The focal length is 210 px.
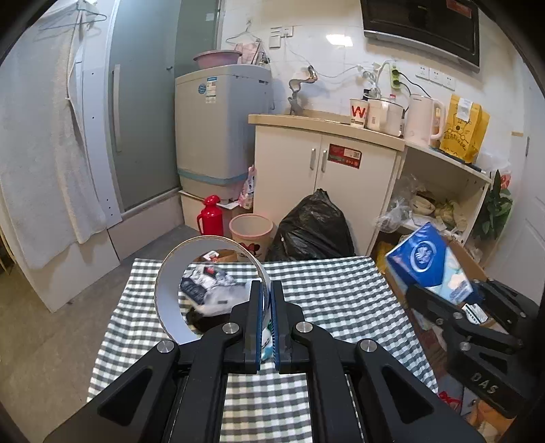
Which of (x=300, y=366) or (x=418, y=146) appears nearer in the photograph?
(x=300, y=366)

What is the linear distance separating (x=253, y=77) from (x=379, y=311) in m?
1.20

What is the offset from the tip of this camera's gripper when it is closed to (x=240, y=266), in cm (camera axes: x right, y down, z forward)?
(-5.3, 3.6, 32.5)

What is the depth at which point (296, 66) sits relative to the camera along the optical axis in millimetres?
1031

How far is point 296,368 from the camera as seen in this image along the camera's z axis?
6.5 cm

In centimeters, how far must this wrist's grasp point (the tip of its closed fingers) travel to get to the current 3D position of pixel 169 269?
7.1

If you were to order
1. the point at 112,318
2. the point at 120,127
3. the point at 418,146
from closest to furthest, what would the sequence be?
1. the point at 112,318
2. the point at 418,146
3. the point at 120,127

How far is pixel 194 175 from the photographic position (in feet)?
3.94

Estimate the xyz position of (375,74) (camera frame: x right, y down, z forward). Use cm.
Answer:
(63.5, -90.9, 80.9)

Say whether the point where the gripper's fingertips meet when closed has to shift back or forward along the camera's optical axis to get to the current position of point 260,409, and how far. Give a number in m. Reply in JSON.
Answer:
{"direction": "forward", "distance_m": 0.080}

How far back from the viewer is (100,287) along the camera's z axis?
37.08 inches

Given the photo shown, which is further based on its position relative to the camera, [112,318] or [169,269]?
[112,318]

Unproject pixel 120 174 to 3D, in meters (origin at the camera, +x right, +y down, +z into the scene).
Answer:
(-0.839, -0.347, 0.977)

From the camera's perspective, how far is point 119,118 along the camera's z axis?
2.674ft

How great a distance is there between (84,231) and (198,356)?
1180 mm

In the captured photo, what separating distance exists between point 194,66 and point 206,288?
150.1 cm

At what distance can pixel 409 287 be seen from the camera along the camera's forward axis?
123mm

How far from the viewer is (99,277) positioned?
990 mm

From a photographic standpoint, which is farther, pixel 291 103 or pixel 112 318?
pixel 291 103

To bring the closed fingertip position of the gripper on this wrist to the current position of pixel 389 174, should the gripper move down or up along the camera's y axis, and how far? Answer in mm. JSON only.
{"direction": "up", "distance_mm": 282}

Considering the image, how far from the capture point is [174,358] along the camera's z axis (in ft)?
0.20

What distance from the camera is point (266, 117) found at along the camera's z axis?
897mm

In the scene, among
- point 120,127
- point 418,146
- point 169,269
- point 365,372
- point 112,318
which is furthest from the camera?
point 120,127

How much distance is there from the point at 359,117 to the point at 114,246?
4.929 ft

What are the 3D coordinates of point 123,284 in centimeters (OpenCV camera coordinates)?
(-81.1, 29.2, 99.2)

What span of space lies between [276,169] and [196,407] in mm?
1056

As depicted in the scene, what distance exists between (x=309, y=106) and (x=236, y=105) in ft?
1.66
